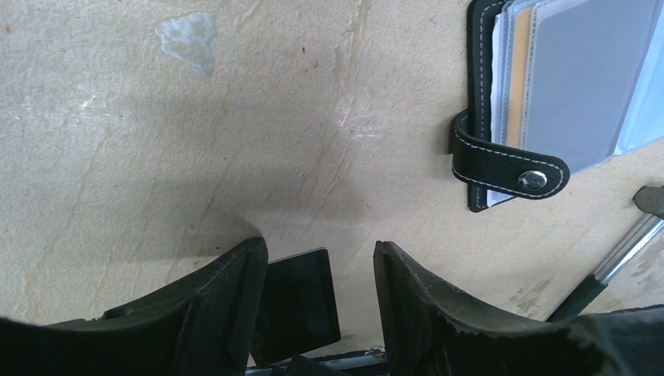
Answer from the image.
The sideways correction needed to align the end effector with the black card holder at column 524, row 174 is 0.080 m to the right.
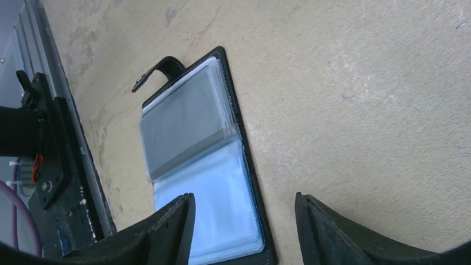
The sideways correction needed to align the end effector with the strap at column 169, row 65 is 0.064 m to the left.
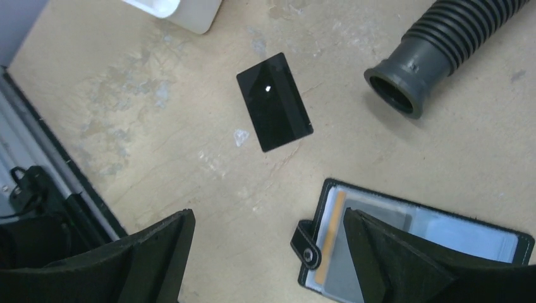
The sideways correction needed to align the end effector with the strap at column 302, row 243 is 0.027 m to the right.
